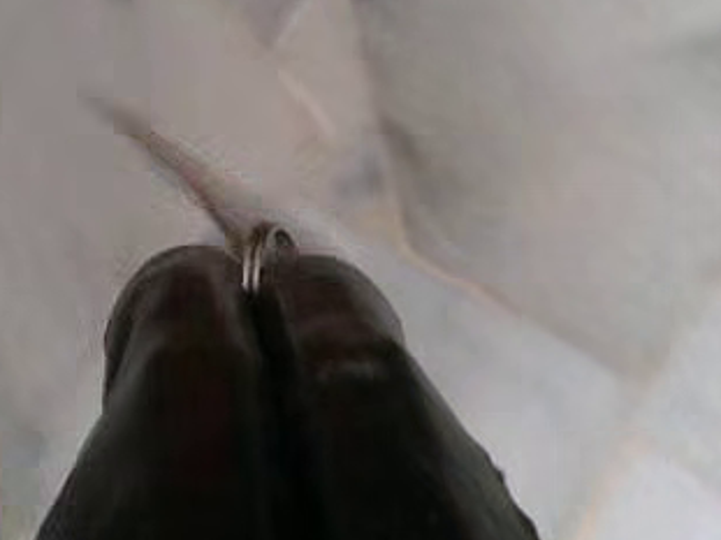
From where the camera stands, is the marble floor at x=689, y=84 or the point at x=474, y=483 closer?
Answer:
The point at x=474, y=483, it seems.
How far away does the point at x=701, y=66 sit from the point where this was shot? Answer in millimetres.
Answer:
Its depth is about 641 millimetres.
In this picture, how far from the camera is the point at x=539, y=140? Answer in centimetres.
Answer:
Roughly 64.0 centimetres.
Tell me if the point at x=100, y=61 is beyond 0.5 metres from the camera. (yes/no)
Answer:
yes
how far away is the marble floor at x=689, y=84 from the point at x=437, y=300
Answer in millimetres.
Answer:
Approximately 215 millimetres.
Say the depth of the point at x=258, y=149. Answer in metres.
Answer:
That's 0.636 metres.
